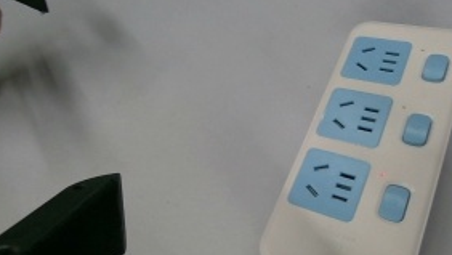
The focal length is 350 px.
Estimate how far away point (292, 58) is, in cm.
26.3
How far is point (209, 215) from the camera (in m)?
0.220
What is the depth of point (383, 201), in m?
0.166
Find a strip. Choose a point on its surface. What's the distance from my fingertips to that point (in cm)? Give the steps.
Where the fingertips would meet: at (281, 178), depth ~ 11.2 cm
Strip: at (369, 159), depth ~ 17.8 cm
Forward = object depth - fingertip depth = 17.8 - 11.2 = 6.6 cm
Right of the fingertips ~ 5.0 cm
Down from the fingertips ~ -0.6 cm
Total distance = sqrt(forward**2 + right**2 + down**2) = sqrt(6.6**2 + 5.0**2 + (-0.6)**2) = 8.3 cm
